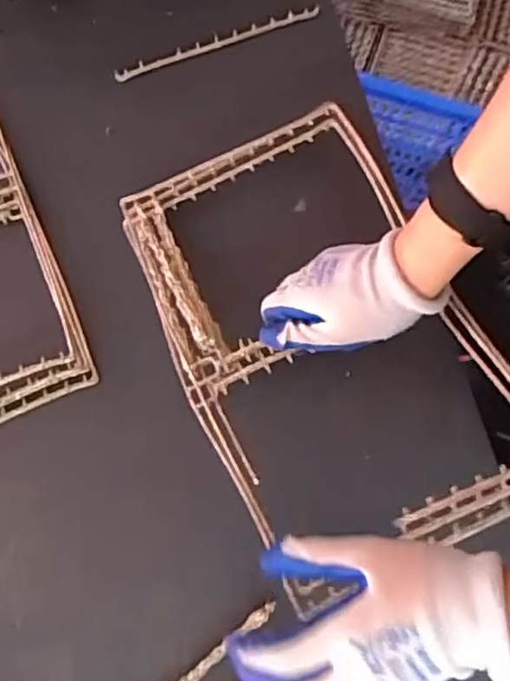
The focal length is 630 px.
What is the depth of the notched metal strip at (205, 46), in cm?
62.5
